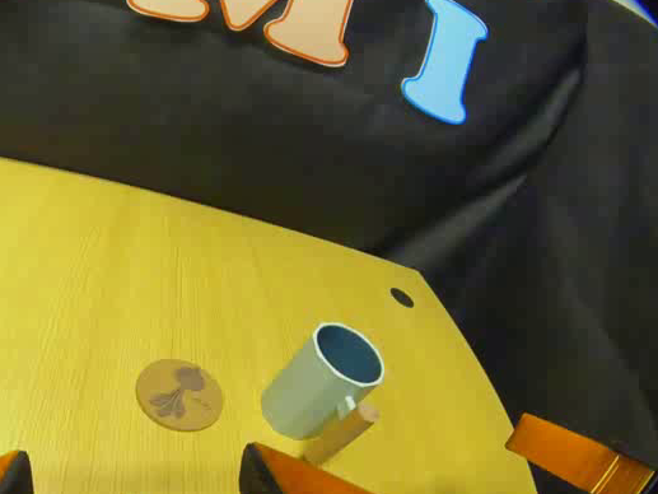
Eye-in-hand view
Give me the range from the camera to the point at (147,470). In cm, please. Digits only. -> 23.2
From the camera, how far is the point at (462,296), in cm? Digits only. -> 98.7
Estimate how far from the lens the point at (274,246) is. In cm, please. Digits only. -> 66.3
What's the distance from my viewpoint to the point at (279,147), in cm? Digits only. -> 68.6
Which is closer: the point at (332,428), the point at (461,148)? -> point at (332,428)
